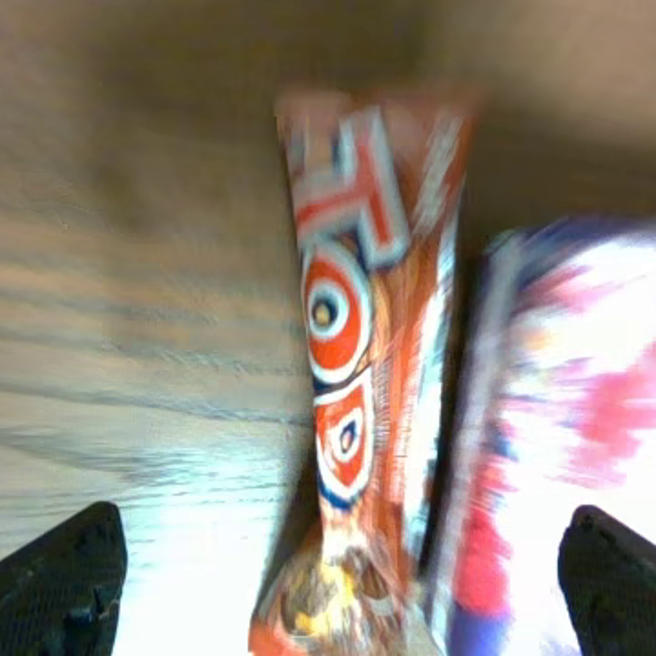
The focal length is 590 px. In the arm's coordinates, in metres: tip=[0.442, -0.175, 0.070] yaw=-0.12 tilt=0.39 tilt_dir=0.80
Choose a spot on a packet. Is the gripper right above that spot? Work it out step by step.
Packet: at (374, 146)
Where the gripper would land: (271, 410)
Error right in the picture ~ 0.017 m
Error up in the picture ~ 0.068 m
Picture right, in the arm's axes = (cos(yaw), sin(yaw)) = (cos(-0.12), sin(-0.12)) = (0.993, -0.120)
Picture up, in the arm's axes = (-sin(yaw), cos(yaw)) = (0.120, 0.993)
Move = error right * picture right + error up * picture up = 0.017 * (0.993, -0.120) + 0.068 * (0.120, 0.993) = (0.025, 0.065) m
Target = tip + move = (0.442, -0.175) + (0.025, 0.065) = (0.467, -0.110) m
Distance to move = sqrt(0.025**2 + 0.065**2) = 0.070 m
Lined up (within 0.02 m)? 0.070 >= 0.02, so no
